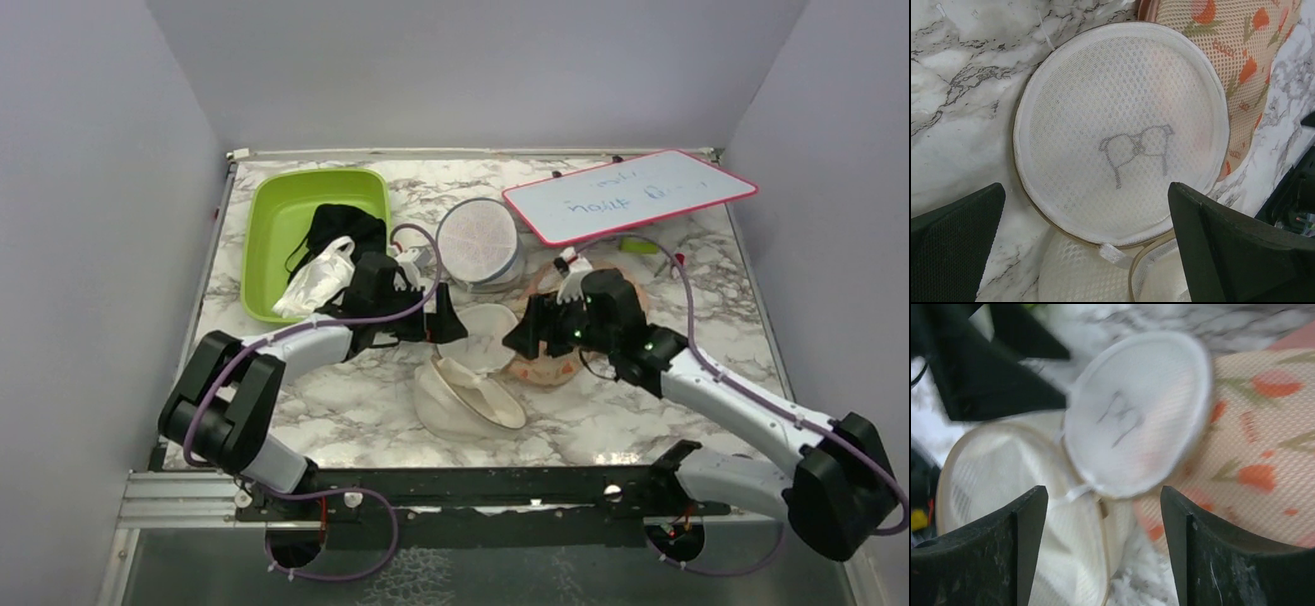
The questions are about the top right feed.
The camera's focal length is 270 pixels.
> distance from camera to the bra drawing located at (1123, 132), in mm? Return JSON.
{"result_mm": 188}
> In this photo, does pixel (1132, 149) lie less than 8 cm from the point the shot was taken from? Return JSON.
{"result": false}
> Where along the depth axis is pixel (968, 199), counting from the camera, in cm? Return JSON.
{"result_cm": 11.1}
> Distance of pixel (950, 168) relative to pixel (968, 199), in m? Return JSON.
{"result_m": 0.052}
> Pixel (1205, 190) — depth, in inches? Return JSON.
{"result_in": 8.7}
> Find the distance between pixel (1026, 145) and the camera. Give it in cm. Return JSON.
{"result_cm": 16.6}
